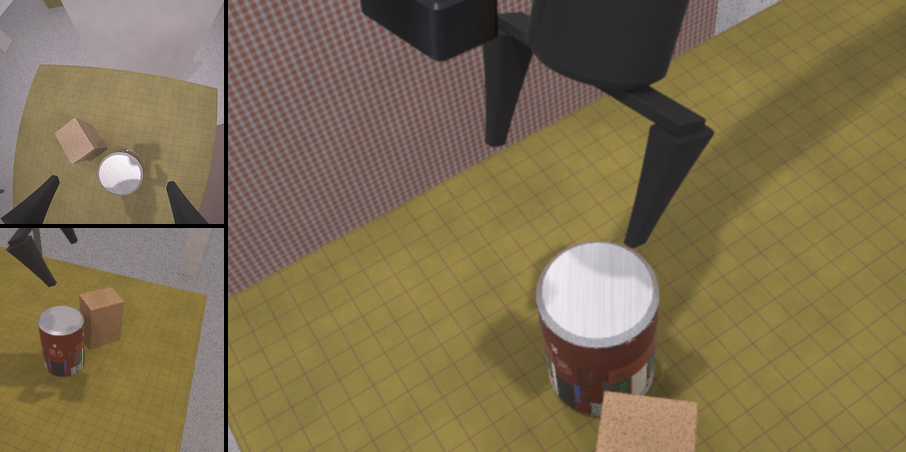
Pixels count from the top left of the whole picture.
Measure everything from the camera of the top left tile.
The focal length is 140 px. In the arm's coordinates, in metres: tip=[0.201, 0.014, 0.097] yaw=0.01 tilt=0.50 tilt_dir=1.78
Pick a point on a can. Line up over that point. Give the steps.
Can: pixel (120, 172)
Going straight down, the gripper lands at: (124, 166)
Offset right in the image ≈ -0.004 m
Offset up in the image ≈ -0.011 m
Image right, in the arm's axes = (cos(yaw), sin(yaw)) = (cos(0.01), sin(0.01)) = (1.000, 0.010)
Image up, in the arm's axes = (-sin(yaw), cos(yaw)) = (-0.010, 1.000)
Move = offset right · image right + offset up · image up = -0.004 · (1.000, 0.010) + (-0.011) · (-0.010, 1.000) = (-0.004, -0.011) m
Target = tip + move = (0.201, 0.014) + (-0.004, -0.011) = (0.197, 0.003) m
Distance to move = √((-0.004)² + (-0.011)²) = 0.012 m
Already lined up (within 0.02 m)? 0.012 < 0.02, so yes
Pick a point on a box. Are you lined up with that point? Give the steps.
Box: pixel (80, 140)
Going straight down, the gripper lands at: (124, 166)
Offset right in the image ≈ -0.080 m
Offset up in the image ≈ 0.037 m
Image right, in the arm's axes = (cos(yaw), sin(yaw)) = (cos(0.01), sin(0.01)) = (1.000, 0.010)
Image up, in the arm's axes = (-sin(yaw), cos(yaw)) = (-0.010, 1.000)
Move = offset right · image right + offset up · image up = -0.080 · (1.000, 0.010) + 0.037 · (-0.010, 1.000) = (-0.080, 0.036) m
Target = tip + move = (0.201, 0.014) + (-0.080, 0.036) = (0.121, 0.050) m
Distance to move = √((-0.080)² + 0.036²) = 0.088 m
Lined up (within 0.02 m)? 0.088 ≥ 0.02, so no
